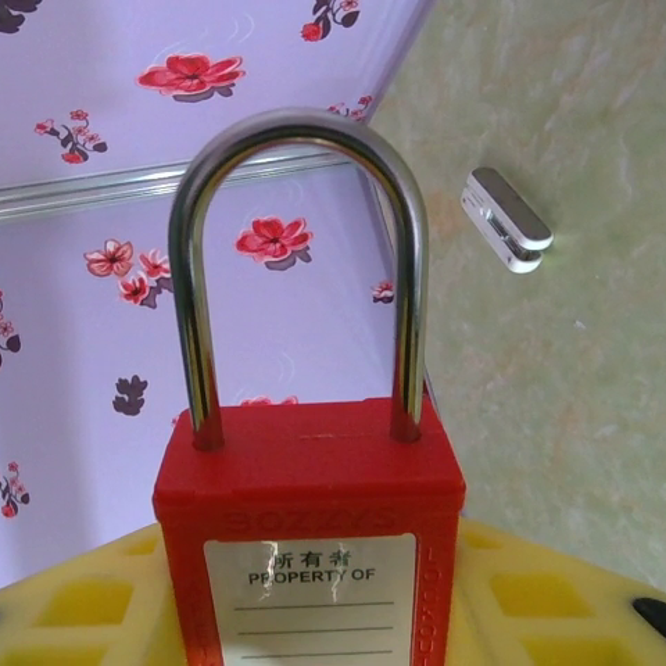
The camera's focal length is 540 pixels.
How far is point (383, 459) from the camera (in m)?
0.072
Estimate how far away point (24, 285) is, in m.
0.754
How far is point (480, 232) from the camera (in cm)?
49.7
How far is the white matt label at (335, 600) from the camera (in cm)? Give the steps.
True span ≈ 2.7 cm
Edge pixels: (214, 600), (412, 600)
Span in the image = 412 - 214 = 198 px
Depth = focal length * true span / span in the image = 540 * 2.7 / 198 = 7.4 cm
